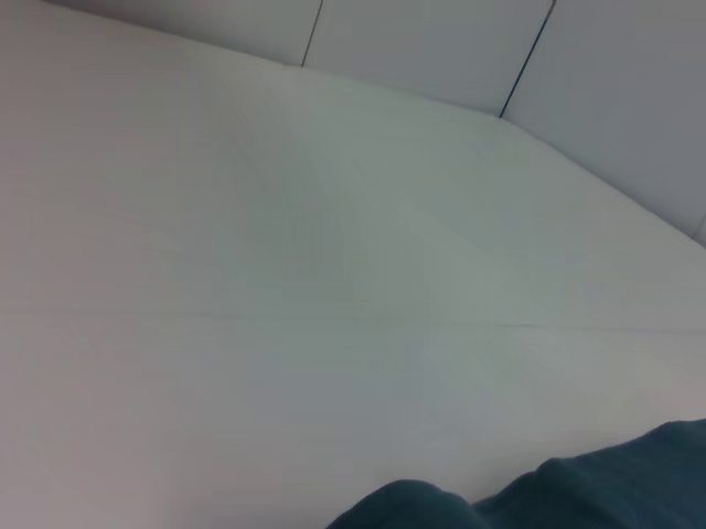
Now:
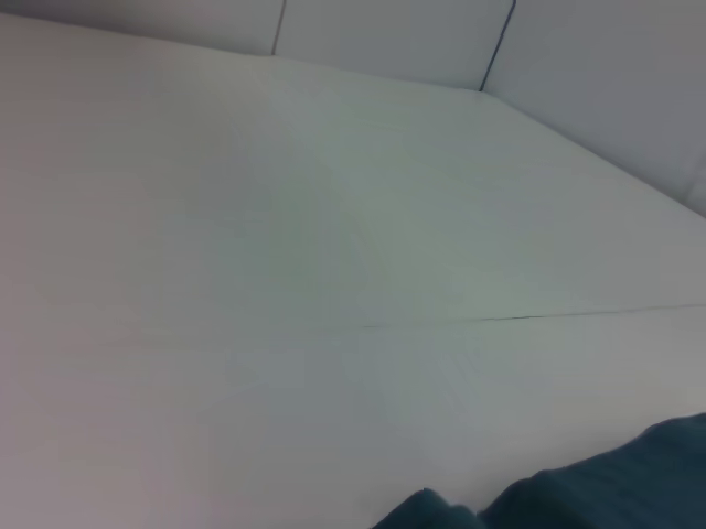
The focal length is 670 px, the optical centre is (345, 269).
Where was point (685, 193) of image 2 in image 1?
[696, 226]
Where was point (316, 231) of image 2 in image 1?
[341, 226]
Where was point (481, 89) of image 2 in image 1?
[501, 116]
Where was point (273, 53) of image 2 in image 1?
[302, 64]
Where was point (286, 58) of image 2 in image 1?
[315, 70]
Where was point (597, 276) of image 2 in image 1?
[609, 292]
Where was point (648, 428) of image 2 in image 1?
[654, 430]
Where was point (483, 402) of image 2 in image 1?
[498, 391]
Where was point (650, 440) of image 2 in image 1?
[656, 441]
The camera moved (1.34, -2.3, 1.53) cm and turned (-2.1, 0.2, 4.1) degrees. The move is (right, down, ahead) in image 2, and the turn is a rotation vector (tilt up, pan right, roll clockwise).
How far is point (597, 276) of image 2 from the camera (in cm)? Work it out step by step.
In image 1: (609, 292)
Lens distortion: small
Corrected for the turn = (609, 292) rotated by (2.1, -0.2, -4.1) degrees = (606, 249)
Disparity in y = 249 - 276 = -27 px
Pixels from centre = 249 - 269 = -20 px
Depth = (focal length * move down - pixels from centre * move ahead) / disparity = (670 * (-2.3) - (-20) * 1.53) / (-27) = (-1541 - (-30.6)) / (-27) = -1510.4 / (-27) = 55.9 cm
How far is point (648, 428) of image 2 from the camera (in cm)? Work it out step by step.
In image 1: (654, 430)
Lens distortion: small
Corrected for the turn = (654, 430) rotated by (2.1, -0.2, -4.1) degrees = (659, 382)
Disparity in y = 382 - 428 = -46 px
Pixels from centre = 382 - 269 = 113 px
Depth = (focal length * move down - pixels from centre * move ahead) / disparity = (670 * (-2.3) - 113 * 1.53) / (-46) = (-1541 - 172.89) / (-46) = -1713.89 / (-46) = 37.3 cm
